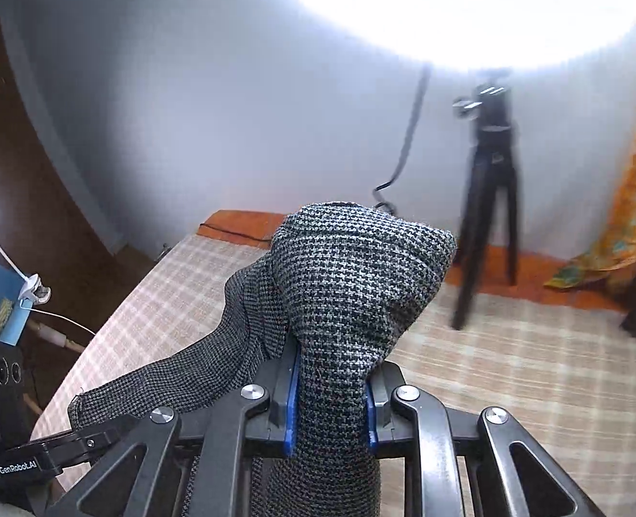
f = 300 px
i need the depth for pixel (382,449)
About 0.066 m
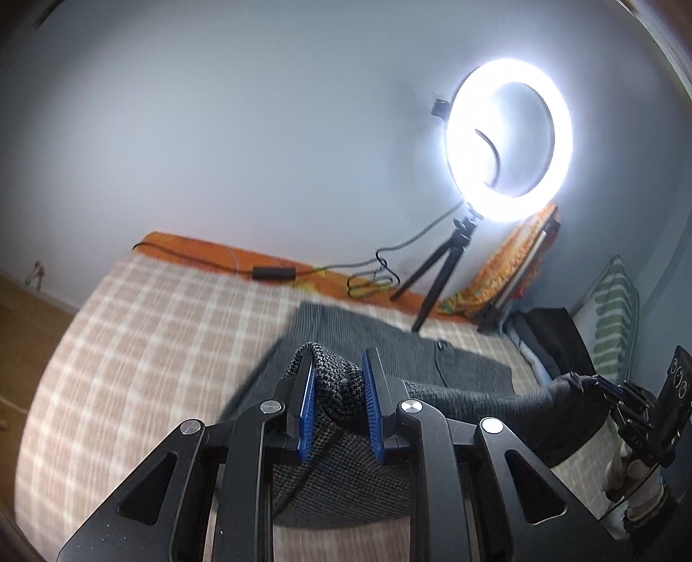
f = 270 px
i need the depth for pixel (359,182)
About 0.357 m
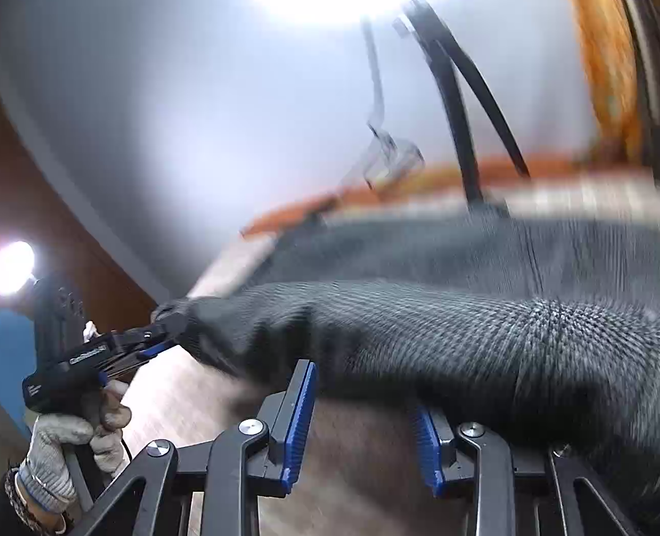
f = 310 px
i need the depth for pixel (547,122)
About 0.256 m
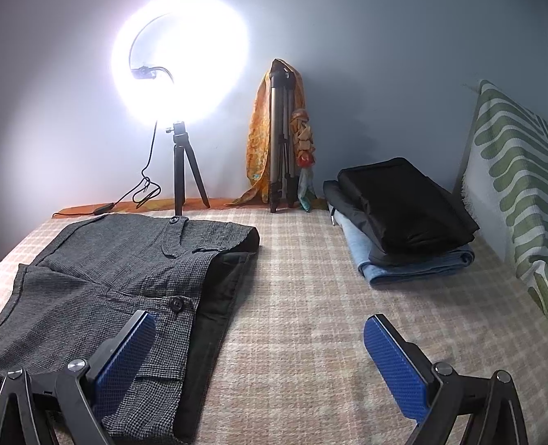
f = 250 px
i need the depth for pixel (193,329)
About 0.264 m
